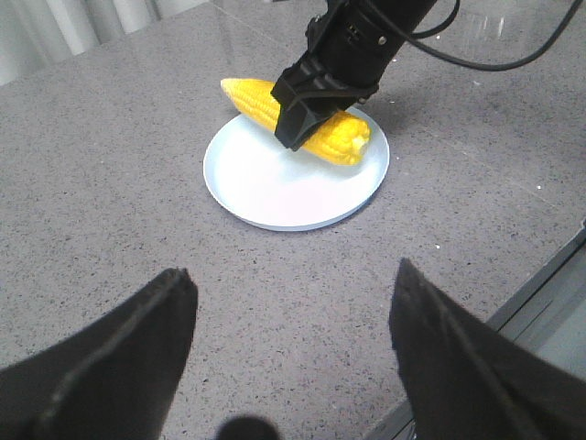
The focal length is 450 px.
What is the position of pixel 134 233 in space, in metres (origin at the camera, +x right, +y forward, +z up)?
(-0.149, 0.421, -0.031)

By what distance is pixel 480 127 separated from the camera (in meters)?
0.47

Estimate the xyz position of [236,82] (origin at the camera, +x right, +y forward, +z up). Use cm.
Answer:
(-5.9, 46.5, 12.1)

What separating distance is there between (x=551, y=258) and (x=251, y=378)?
9.95 inches

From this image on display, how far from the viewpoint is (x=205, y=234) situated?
0.41m

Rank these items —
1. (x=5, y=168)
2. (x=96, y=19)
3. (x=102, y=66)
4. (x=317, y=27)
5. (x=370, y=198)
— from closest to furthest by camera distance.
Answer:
(x=317, y=27)
(x=370, y=198)
(x=5, y=168)
(x=102, y=66)
(x=96, y=19)

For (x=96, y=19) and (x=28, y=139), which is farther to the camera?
(x=96, y=19)

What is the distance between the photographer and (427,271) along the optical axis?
1.191 feet

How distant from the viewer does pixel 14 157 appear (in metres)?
0.52

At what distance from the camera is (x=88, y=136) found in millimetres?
529

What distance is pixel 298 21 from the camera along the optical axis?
66.8cm

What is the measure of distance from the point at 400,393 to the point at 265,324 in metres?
0.11

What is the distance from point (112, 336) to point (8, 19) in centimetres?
68.6

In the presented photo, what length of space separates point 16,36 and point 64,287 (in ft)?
1.39

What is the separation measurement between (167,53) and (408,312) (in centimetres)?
62.4

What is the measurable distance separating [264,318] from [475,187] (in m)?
0.23

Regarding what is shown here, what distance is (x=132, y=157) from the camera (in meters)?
0.49

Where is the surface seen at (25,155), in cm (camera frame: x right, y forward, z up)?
(-30.6, 51.6, 5.0)

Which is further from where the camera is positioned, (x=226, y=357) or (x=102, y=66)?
(x=102, y=66)

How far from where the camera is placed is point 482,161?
0.44 meters

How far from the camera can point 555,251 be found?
1.199 feet

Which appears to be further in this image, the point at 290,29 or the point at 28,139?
the point at 290,29

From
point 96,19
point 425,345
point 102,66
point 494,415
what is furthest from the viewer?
point 96,19
